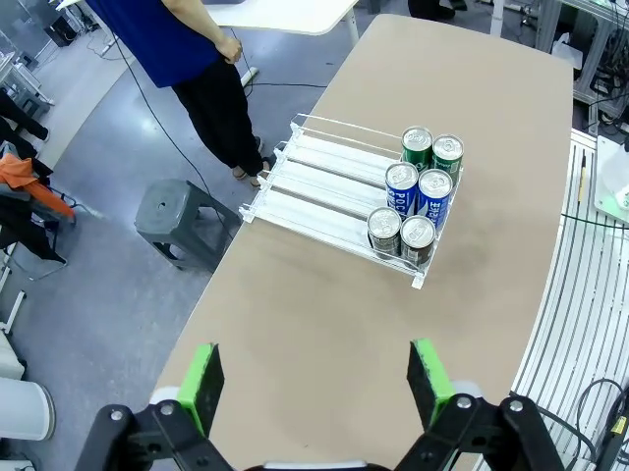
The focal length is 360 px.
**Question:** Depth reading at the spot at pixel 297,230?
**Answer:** 0.681 meters

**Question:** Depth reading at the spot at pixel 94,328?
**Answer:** 1.724 meters

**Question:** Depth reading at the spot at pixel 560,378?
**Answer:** 0.571 meters

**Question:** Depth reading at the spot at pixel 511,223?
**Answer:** 0.595 meters

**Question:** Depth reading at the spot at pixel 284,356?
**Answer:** 0.600 meters

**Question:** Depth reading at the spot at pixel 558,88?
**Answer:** 0.678 meters

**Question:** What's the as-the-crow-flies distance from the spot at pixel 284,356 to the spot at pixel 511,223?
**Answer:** 0.484 meters

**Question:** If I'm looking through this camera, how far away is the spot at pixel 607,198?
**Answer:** 0.671 meters

